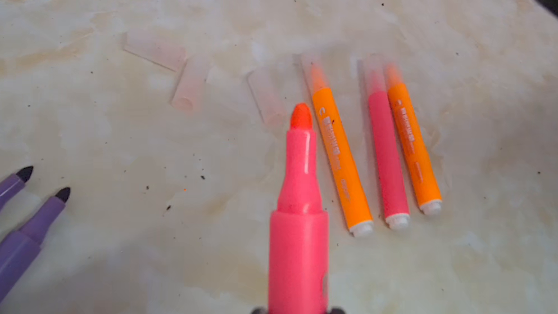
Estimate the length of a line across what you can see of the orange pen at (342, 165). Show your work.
True size ≈ 13.7 cm
Edges: (310, 54), (363, 235)
Size in pixels = √((363 − 310)² + (235 − 54)²) = 189 px
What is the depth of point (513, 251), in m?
0.265
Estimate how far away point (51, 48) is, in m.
0.229
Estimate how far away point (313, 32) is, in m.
0.319
